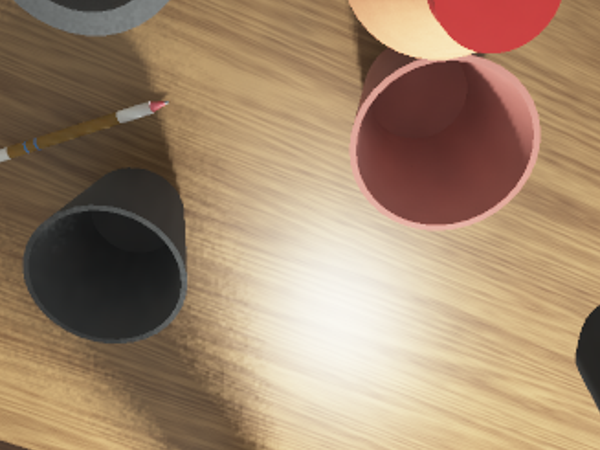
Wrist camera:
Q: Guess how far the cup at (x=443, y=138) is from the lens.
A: Approximately 39.3 centimetres.
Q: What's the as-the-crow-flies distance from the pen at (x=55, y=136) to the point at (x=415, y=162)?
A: About 20.7 centimetres apart.
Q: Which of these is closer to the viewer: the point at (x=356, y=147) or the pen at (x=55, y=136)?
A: The point at (x=356, y=147), by the look of it.
